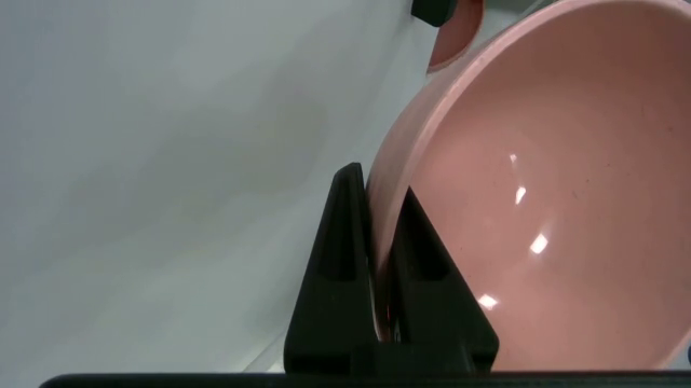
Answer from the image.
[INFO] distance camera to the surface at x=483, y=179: 149 millimetres.
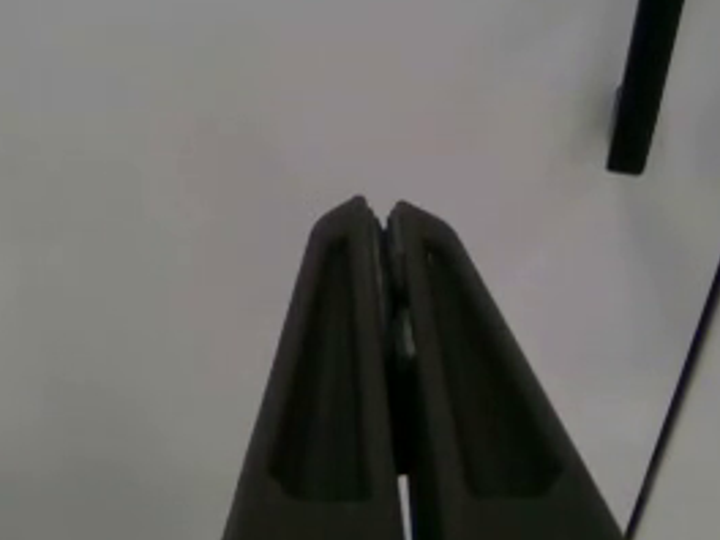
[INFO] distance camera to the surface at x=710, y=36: 221 millimetres.
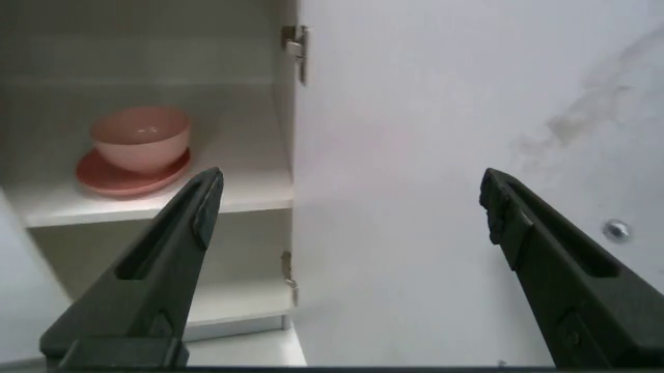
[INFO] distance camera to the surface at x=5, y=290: 461 millimetres.
